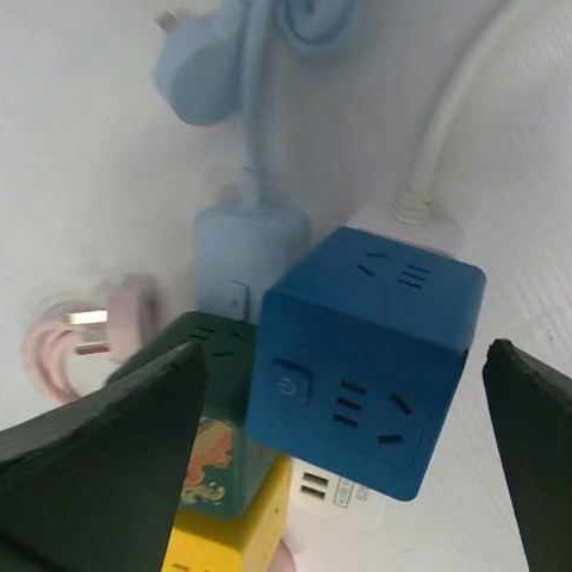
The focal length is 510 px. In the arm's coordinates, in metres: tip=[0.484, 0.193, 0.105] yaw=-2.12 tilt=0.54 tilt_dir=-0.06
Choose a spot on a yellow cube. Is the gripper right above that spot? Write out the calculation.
Yellow cube: at (216, 545)
Going straight down, the gripper lands at: (340, 351)
Gap right in the image ≈ -0.052 m
Gap up in the image ≈ -0.097 m
Image right, in the arm's axes = (cos(yaw), sin(yaw)) = (cos(-2.12), sin(-2.12)) = (-0.522, -0.853)
Image up, in the arm's axes = (-sin(yaw), cos(yaw)) = (0.853, -0.522)
Move = gap right · image right + gap up · image up = -0.052 · (-0.522, -0.853) + (-0.097) · (0.853, -0.522) = (-0.056, 0.095) m
New position = tip + move = (0.484, 0.193) + (-0.056, 0.095) = (0.428, 0.288) m
Length of the move = √((-0.056)² + 0.095²) = 0.110 m
Lined up (within 0.02 m)? 0.110 ≥ 0.02, so no
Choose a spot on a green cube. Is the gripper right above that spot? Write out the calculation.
Green cube: at (230, 459)
Going straight down, the gripper lands at: (340, 351)
Gap right in the image ≈ -0.040 m
Gap up in the image ≈ -0.049 m
Image right, in the arm's axes = (cos(yaw), sin(yaw)) = (cos(-2.12), sin(-2.12)) = (-0.522, -0.853)
Image up, in the arm's axes = (-sin(yaw), cos(yaw)) = (0.853, -0.522)
Move = gap right · image right + gap up · image up = -0.040 · (-0.522, -0.853) + (-0.049) · (0.853, -0.522) = (-0.021, 0.060) m
New position = tip + move = (0.484, 0.193) + (-0.021, 0.060) = (0.463, 0.253) m
Length of the move = √((-0.021)² + 0.060²) = 0.064 m
Lined up (within 0.02 m)? 0.064 ≥ 0.02, so no
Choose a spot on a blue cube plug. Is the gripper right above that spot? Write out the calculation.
Blue cube plug: at (374, 304)
Going straight down, the gripper lands at: (340, 351)
Gap right in the image ≈ 0.009 m
Gap up in the image ≈ 0.016 m
Image right, in the arm's axes = (cos(yaw), sin(yaw)) = (cos(-2.12), sin(-2.12)) = (-0.522, -0.853)
Image up, in the arm's axes = (-sin(yaw), cos(yaw)) = (0.853, -0.522)
Move = gap right · image right + gap up · image up = 0.009 · (-0.522, -0.853) + 0.016 · (0.853, -0.522) = (0.009, -0.016) m
New position = tip + move = (0.484, 0.193) + (0.009, -0.016) = (0.493, 0.177) m
Length of the move = √(0.009² + (-0.016)²) = 0.018 m
Lined up (within 0.02 m)? 0.018 < 0.02, so yes
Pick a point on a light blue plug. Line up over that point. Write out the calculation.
Light blue plug: at (198, 68)
Going straight down, the gripper lands at: (340, 351)
Gap right in the image ≈ -0.070 m
Gap up in the image ≈ 0.076 m
Image right, in the arm's axes = (cos(yaw), sin(yaw)) = (cos(-2.12), sin(-2.12)) = (-0.522, -0.853)
Image up, in the arm's axes = (-sin(yaw), cos(yaw)) = (0.853, -0.522)
Move = gap right · image right + gap up · image up = -0.070 · (-0.522, -0.853) + 0.076 · (0.853, -0.522) = (0.101, 0.020) m
New position = tip + move = (0.484, 0.193) + (0.101, 0.020) = (0.585, 0.213) m
Length of the move = √(0.101² + 0.020²) = 0.103 m
Already lined up (within 0.02 m)? 0.103 ≥ 0.02, so no
